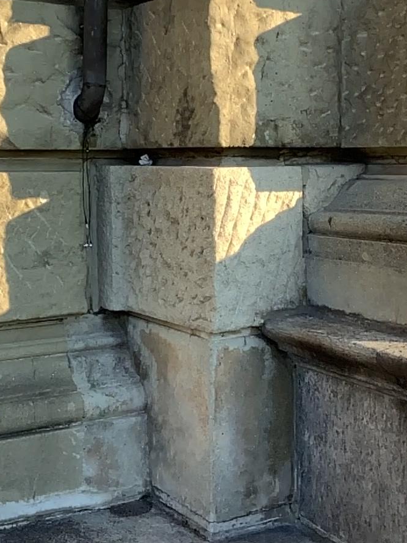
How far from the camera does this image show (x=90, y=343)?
3021 mm

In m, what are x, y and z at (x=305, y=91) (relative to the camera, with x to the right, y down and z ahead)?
(0.29, -0.52, 2.75)

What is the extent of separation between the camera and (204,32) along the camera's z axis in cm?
258

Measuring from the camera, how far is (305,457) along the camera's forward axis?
2.79 metres

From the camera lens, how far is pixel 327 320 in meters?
2.65

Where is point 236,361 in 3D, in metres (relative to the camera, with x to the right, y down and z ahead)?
(0.09, 0.25, 2.73)

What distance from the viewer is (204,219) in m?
2.68

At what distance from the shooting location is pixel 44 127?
290cm

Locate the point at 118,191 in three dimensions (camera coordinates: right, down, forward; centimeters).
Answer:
(-26, -25, 300)

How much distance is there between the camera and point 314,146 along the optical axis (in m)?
2.71

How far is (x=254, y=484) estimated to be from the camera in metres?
2.83

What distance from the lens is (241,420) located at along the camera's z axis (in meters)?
2.78
